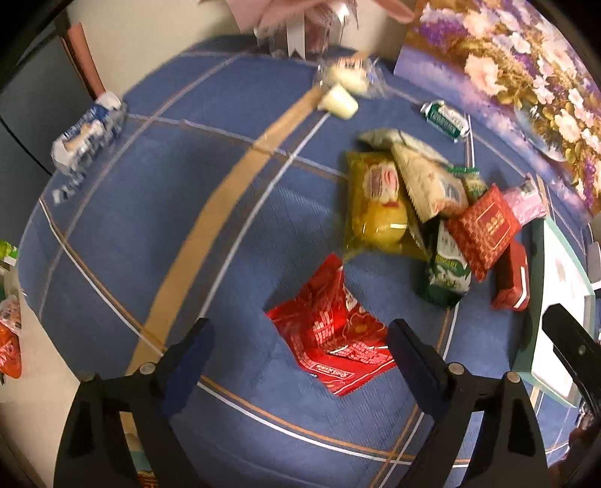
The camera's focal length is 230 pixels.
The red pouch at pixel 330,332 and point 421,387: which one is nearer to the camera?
point 421,387

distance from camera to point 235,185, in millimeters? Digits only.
202

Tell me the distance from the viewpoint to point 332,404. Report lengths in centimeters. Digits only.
15

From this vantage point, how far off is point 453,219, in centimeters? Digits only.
16

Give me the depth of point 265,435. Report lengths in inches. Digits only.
5

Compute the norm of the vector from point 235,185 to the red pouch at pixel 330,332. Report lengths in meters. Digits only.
0.16

